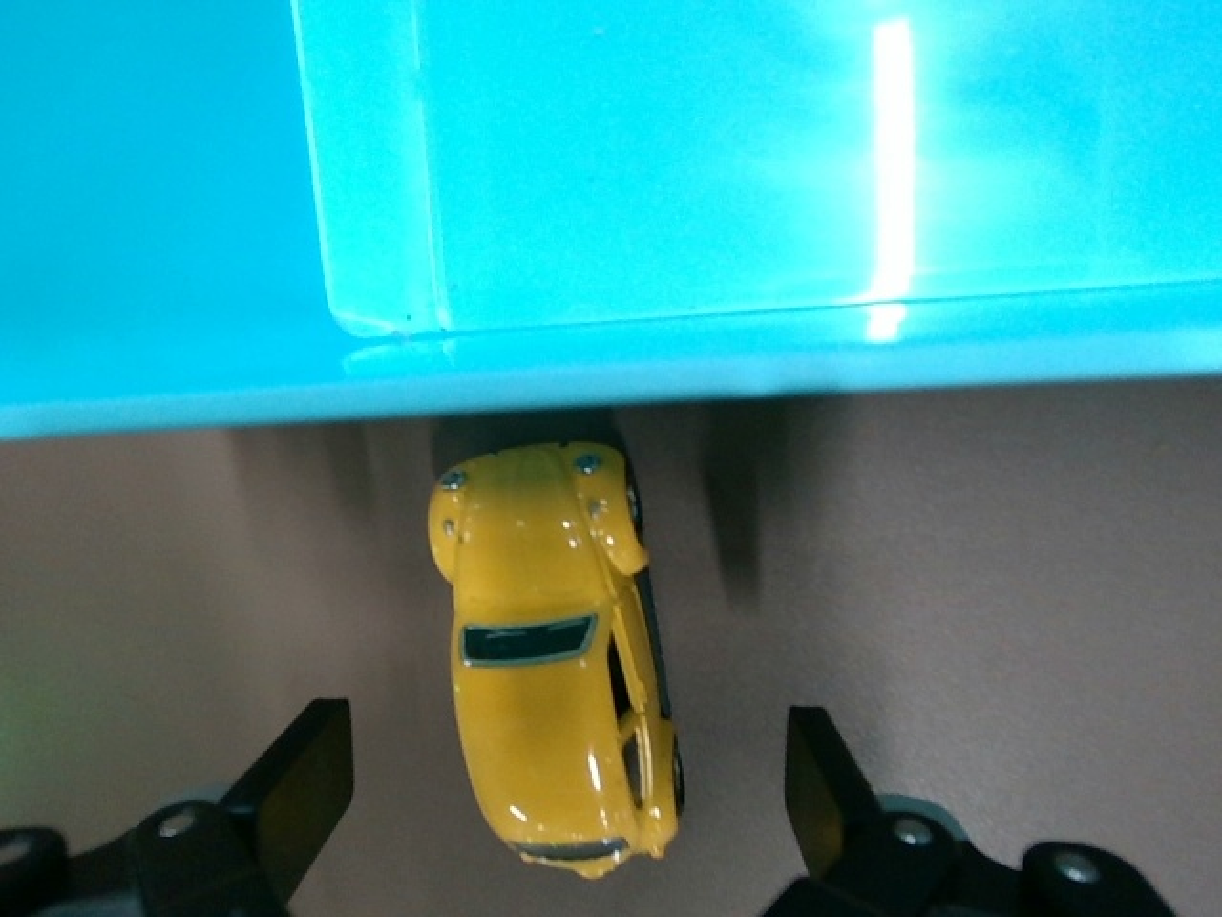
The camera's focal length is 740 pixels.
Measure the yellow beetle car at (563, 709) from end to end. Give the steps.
Real span ≈ 10.1 cm
Endpoints: (521, 447), (590, 877)
Span in pixels = √((590 - 521)² + (877 - 447)²) = 436 px
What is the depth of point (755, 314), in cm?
16.5
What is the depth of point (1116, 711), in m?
0.170
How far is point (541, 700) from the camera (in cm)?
15.5
